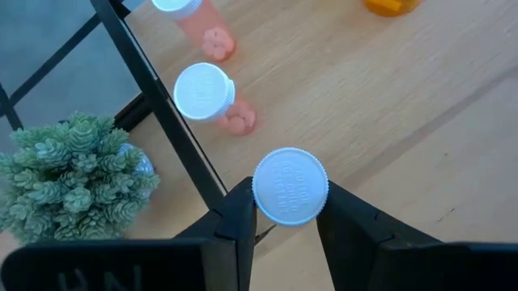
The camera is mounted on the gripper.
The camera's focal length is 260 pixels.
<question>Because of the spiky green potted plant at pixel (73, 175), which side of the frame is the safe lane, left or right?
[1] left [2] right</question>
<answer>[2]</answer>
<question>If a cord tied at the lens exactly reached the pink bottle at pixel (289, 186), would it be too short for the spiky green potted plant at pixel (73, 175)?
[1] no [2] yes</question>
<answer>[2]</answer>
<question>Between the spiky green potted plant at pixel (73, 175) and the pink bottle at pixel (289, 186), which has the smaller pixel column number, counting from the image's left edge: the pink bottle at pixel (289, 186) or the spiky green potted plant at pixel (73, 175)?
[1] the spiky green potted plant [2] the pink bottle</question>
<answer>[1]</answer>
<question>If the pink bottle at pixel (289, 186) and the spiky green potted plant at pixel (73, 175) swapped places, would the pink bottle at pixel (289, 186) look smaller to the camera afterward?
[1] no [2] yes</question>
<answer>[2]</answer>
